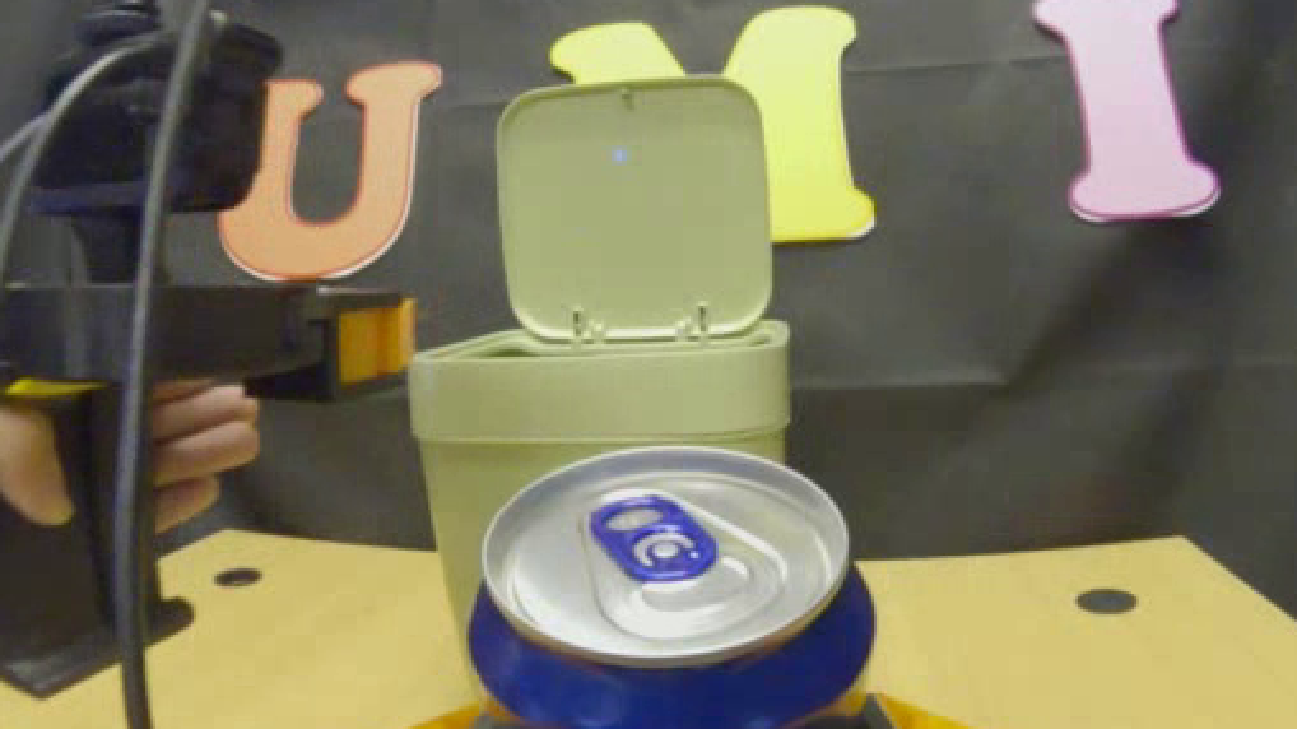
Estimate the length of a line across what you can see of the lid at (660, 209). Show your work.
Actual size ≈ 19.2 cm
Endpoints: (500, 220), (767, 203)
Apparent size = √((767 − 500)² + (220 − 203)²) = 268 px
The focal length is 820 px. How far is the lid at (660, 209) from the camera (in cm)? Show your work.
Distance from the camera = focal length × actual size ÷ apparent size = 820 × 19.2 ÷ 268 = 58.7 cm
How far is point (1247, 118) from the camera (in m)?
0.68
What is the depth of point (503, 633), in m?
0.11
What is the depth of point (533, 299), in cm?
58.3
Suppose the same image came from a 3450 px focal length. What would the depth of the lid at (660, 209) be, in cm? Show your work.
Distance from the camera = focal length × actual size ÷ apparent size = 3450 × 19.2 ÷ 268 = 247.2 cm
